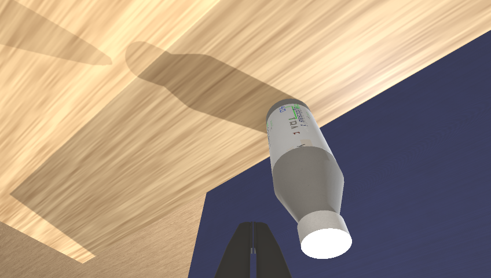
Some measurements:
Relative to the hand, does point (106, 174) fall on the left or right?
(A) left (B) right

(A)

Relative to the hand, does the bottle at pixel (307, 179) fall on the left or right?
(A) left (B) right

(B)

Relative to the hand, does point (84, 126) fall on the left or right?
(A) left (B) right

(A)

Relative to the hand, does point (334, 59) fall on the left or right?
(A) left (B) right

(B)

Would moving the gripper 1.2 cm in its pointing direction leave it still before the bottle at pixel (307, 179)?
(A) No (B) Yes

(B)

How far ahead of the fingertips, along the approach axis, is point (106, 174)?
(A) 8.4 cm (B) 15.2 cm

(B)

